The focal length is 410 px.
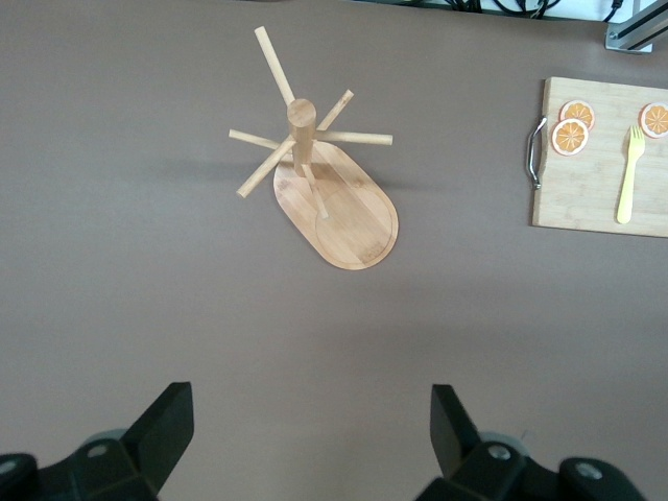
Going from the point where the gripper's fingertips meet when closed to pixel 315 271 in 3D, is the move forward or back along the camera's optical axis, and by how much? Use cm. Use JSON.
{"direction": "forward", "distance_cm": 46.8}

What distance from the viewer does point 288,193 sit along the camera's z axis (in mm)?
613

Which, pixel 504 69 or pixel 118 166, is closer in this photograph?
pixel 118 166

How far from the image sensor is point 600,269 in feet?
2.209

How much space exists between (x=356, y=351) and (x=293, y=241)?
0.655 ft

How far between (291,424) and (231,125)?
1.555 feet

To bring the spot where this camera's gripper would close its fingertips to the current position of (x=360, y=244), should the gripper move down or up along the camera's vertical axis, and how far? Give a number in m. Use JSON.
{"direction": "up", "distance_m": 0.078}

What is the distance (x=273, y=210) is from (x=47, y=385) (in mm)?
433

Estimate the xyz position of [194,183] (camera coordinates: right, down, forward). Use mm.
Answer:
(-216, -108, 610)

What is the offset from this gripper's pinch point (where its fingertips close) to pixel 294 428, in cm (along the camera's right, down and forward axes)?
(-5.7, 21.4, 47.7)

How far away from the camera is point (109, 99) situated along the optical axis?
0.595 m

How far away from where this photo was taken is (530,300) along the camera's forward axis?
2.180 feet

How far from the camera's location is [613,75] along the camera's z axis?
659 millimetres

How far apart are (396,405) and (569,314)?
1.072ft

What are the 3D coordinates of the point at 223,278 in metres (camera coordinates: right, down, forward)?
(-0.174, 0.036, 0.621)

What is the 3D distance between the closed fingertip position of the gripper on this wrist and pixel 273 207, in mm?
485

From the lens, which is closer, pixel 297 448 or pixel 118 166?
pixel 118 166

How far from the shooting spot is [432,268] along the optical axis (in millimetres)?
648

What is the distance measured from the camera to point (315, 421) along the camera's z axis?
644 millimetres

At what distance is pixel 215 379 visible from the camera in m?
0.627

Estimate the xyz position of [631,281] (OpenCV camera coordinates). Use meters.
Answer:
(0.499, 0.045, 0.679)

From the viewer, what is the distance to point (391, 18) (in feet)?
2.053

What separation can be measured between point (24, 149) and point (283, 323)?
1.502ft

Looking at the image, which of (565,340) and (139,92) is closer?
(139,92)

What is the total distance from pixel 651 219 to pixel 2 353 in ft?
3.411
